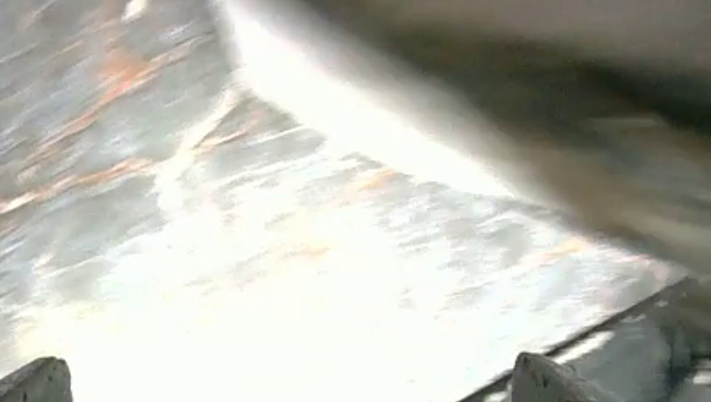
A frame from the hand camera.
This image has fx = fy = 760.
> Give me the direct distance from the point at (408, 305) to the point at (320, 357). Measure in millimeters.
40
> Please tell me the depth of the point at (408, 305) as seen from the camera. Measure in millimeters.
260
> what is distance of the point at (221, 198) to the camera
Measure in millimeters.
205
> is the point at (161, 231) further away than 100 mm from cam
Yes
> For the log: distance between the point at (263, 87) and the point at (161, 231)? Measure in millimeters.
48
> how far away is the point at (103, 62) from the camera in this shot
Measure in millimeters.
179
